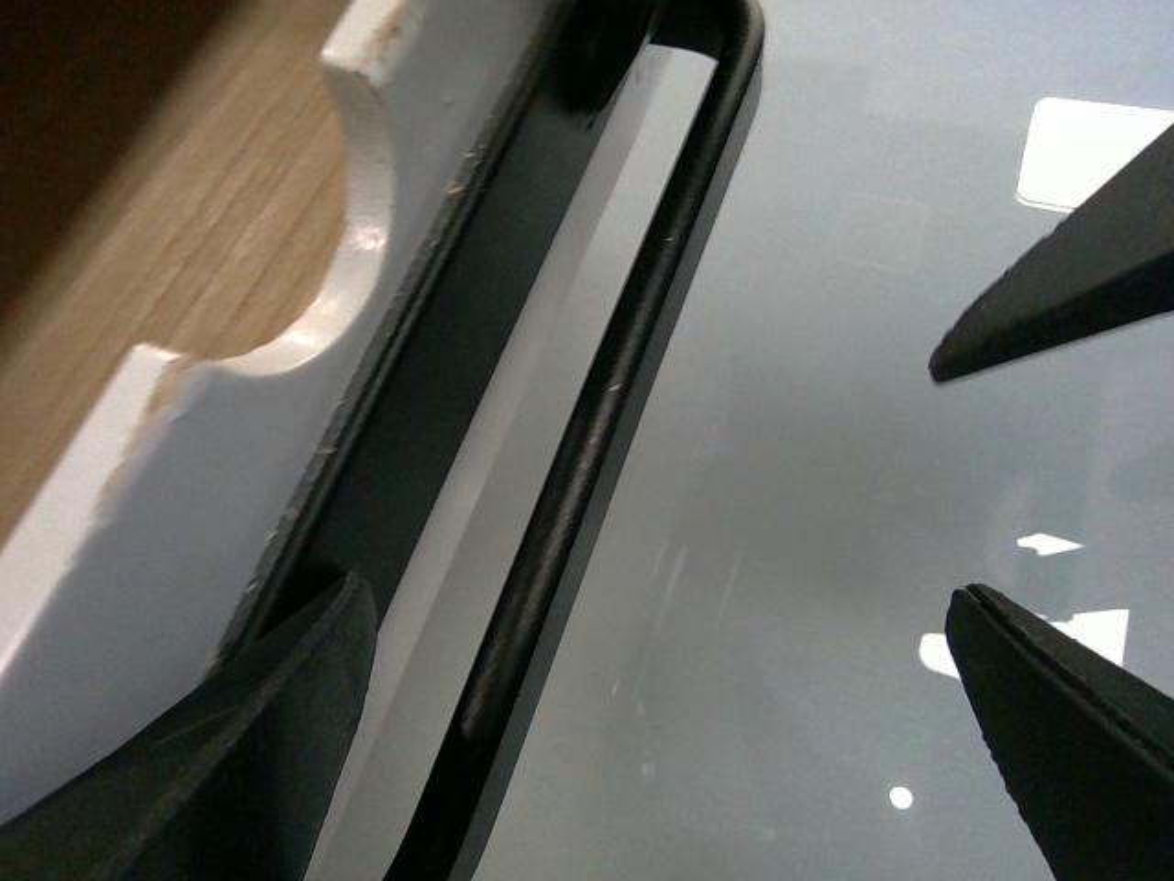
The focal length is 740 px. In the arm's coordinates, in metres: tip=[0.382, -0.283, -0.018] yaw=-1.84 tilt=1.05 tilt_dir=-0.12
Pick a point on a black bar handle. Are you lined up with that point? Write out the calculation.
Black bar handle: at (587, 443)
Spot straight below the gripper: (725, 749)
Error right in the picture ≈ -0.005 m
Error up in the picture ≈ 0.018 m
Picture right, in the arm's axes = (cos(yaw), sin(yaw)) = (cos(-1.84), sin(-1.84)) = (-0.266, -0.964)
Picture up, in the arm's axes = (-sin(yaw), cos(yaw)) = (0.964, -0.266)
Move = error right × picture right + error up × picture up = -0.005 × (-0.266, -0.964) + 0.018 × (0.964, -0.266) = (0.019, 0.000) m
New position = tip + move = (0.382, -0.283) + (0.019, 0.000) = (0.401, -0.283) m
Length of the move = √(0.019² + 0.000²) = 0.019 m
Lined up (within 0.02 m)? 0.019 < 0.02, so yes
